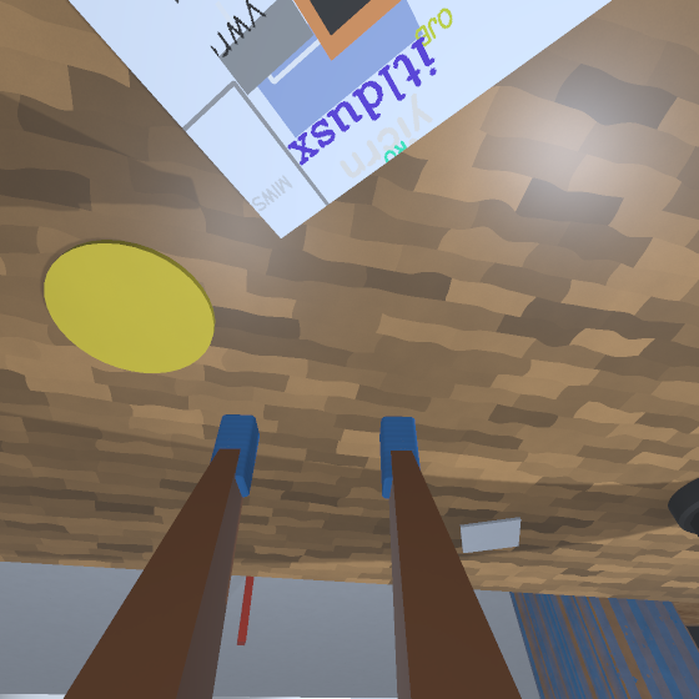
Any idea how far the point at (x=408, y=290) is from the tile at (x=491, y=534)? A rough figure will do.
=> 12 inches
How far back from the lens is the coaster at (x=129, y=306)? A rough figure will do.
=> 10 inches
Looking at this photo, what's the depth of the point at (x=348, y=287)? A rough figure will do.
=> 10 inches
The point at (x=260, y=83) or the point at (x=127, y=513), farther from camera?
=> the point at (x=127, y=513)
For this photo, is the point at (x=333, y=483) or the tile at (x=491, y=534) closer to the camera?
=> the point at (x=333, y=483)
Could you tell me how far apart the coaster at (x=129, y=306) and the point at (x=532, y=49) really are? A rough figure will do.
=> 9 inches
